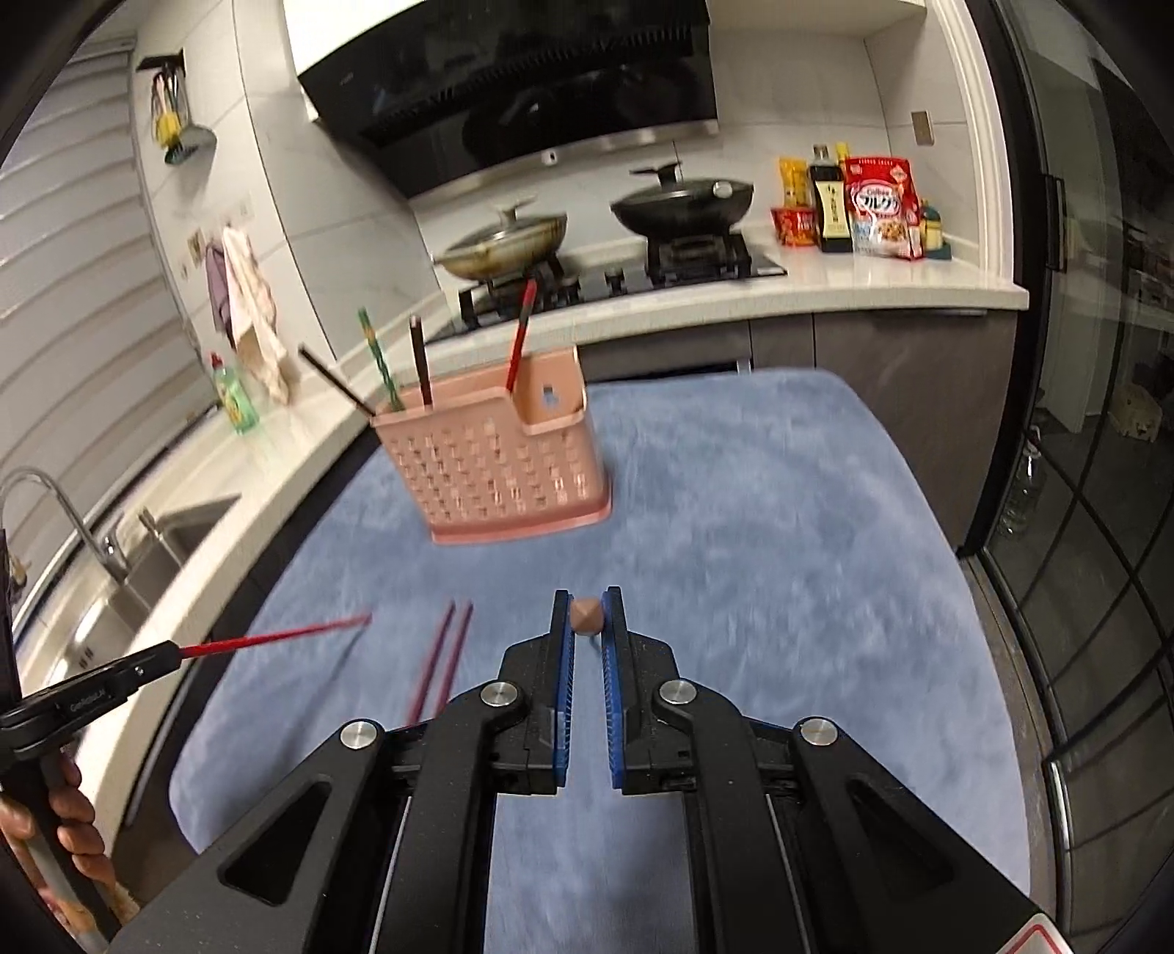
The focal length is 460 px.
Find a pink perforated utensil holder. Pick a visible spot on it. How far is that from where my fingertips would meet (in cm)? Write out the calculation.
Where the fingertips would meet: at (594, 618), depth ≈ 12.9 cm
Pink perforated utensil holder: at (507, 470), depth ≈ 38.5 cm
Forward = object depth - fingertip depth = 38.5 - 12.9 = 25.6 cm
Right of the fingertips ≈ -7.2 cm
Down from the fingertips ≈ -5.6 cm
Straight-line distance = √(forward² + right² + down²) = √(25.6² + (-7.2)² + (-5.6)²) = 27.2 cm
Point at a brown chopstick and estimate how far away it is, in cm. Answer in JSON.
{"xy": [588, 615], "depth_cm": 12.0}
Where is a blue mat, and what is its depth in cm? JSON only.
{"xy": [771, 551], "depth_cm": 33.7}
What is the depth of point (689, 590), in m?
0.329
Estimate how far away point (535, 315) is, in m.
0.849
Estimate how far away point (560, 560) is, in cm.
38.7
